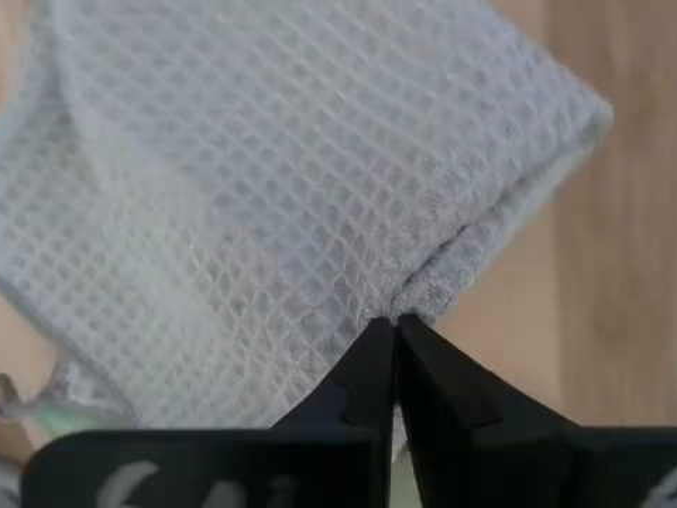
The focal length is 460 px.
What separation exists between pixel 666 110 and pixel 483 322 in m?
0.10

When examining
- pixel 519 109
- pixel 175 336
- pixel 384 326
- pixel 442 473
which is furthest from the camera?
pixel 175 336

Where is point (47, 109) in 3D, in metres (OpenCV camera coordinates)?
(-0.109, -0.054, 0.173)

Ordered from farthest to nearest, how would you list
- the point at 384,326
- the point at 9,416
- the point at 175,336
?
the point at 9,416 > the point at 175,336 > the point at 384,326

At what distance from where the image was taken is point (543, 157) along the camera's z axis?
0.431 feet

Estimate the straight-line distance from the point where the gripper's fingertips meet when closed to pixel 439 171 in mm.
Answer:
55

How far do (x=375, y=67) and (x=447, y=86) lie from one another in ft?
0.08

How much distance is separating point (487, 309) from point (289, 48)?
0.12 metres

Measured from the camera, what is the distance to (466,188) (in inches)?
5.21

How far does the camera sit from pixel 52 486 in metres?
0.04

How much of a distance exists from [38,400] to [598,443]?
25.0 cm

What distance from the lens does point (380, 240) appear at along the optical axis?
137 millimetres

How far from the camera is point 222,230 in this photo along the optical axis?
0.502ft

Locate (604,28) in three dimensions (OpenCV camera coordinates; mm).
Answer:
(88, -75, 149)

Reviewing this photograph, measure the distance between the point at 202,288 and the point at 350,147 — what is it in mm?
71

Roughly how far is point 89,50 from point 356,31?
0.09m

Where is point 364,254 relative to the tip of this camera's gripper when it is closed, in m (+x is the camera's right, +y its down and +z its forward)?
(-0.005, -0.020, 0.029)

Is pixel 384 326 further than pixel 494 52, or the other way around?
pixel 494 52

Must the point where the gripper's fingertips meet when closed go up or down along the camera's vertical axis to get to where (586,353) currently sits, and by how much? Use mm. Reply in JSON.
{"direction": "down", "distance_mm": 22}

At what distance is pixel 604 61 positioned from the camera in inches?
5.99

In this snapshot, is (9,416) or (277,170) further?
(9,416)

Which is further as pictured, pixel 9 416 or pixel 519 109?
pixel 9 416

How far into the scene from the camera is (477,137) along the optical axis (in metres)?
0.14

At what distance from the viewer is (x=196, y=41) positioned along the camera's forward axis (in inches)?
6.25

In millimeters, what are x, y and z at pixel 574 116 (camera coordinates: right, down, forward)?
(68, -40, 130)

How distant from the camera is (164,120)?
0.16 meters

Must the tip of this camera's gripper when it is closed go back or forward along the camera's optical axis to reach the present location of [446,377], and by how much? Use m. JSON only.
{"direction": "back", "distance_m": 0.036}
